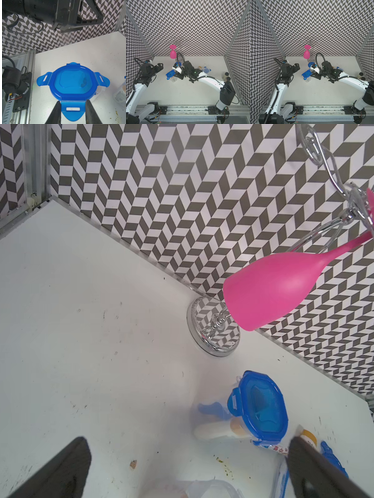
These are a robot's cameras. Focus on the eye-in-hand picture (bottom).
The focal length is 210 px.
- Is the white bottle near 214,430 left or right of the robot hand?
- right
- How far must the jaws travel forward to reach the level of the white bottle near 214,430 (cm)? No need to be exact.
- approximately 15cm
